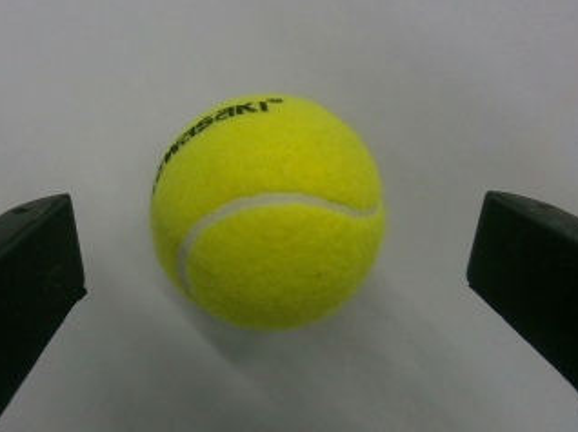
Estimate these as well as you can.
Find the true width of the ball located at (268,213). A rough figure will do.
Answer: 6 cm
